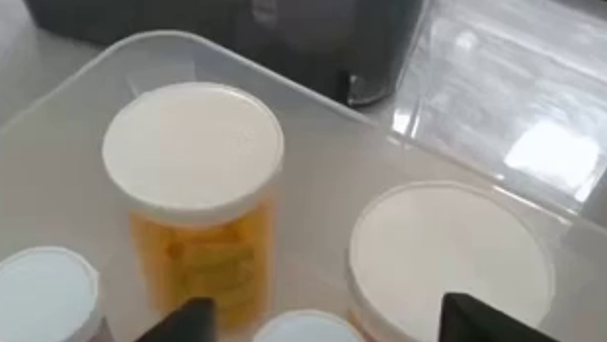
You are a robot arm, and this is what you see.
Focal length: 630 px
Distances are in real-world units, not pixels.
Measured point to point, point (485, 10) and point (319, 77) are 113 millimeters apart.
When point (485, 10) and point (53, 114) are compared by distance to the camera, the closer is point (53, 114).
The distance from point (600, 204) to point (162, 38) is 182 millimeters.
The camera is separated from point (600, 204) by 208 millimeters.
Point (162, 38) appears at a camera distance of 273 millimeters.
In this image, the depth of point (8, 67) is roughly 286 millimeters.
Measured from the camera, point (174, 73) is 284 millimeters away.
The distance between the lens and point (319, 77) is 258 millimeters.
